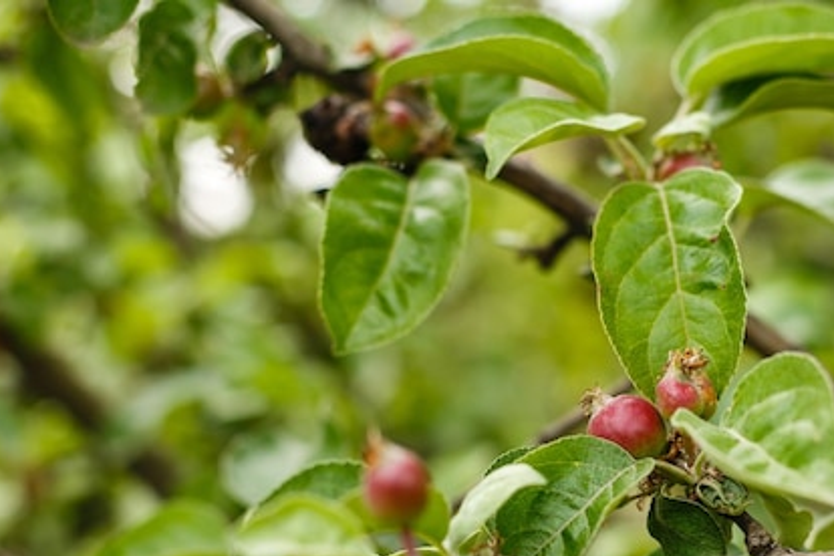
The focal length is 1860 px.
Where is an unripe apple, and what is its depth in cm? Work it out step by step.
Position in the image: (395, 482)
Opposite edges: (379, 440), (407, 524)
Apparent size = sqrt((407 - 379)^2 + (524 - 440)^2) = 89 px
True size: about 1.8 cm
Depth = focal length * true size / apparent size = 1860 * 1.8 / 89 = 37.6 cm
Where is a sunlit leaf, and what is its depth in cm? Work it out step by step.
Position in the image: (671, 274)
Opposite edges: (653, 391), (667, 180)
Apparent size = sqrt((667 - 653)^2 + (391 - 180)^2) = 211 px
True size: about 5.1 cm
Depth = focal length * true size / apparent size = 1860 * 5.1 / 211 = 45.0 cm
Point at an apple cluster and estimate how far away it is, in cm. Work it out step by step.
Position in the image: (653, 415)
Opposite edges: (595, 436), (708, 377)
Apparent size = sqrt((708 - 595)^2 + (436 - 377)^2) = 127 px
True size: about 2.9 cm
Depth = focal length * true size / apparent size = 1860 * 2.9 / 127 = 42.5 cm
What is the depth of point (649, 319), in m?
0.448
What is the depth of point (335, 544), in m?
0.366
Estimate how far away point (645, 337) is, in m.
0.447
